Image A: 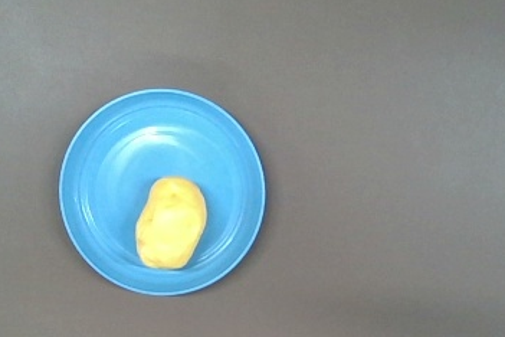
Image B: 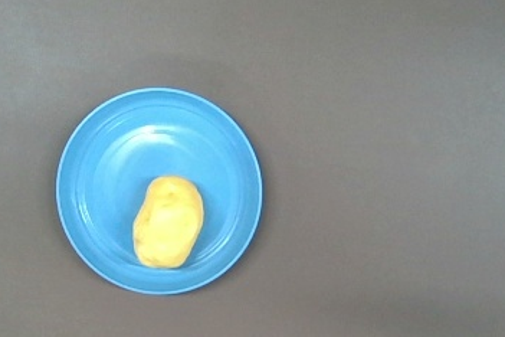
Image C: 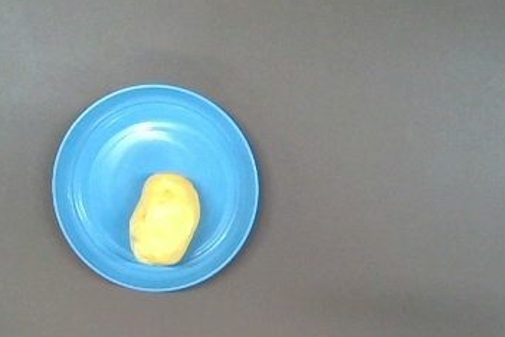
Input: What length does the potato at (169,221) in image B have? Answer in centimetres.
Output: 8.9
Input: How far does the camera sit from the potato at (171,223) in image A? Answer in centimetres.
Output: 51.2
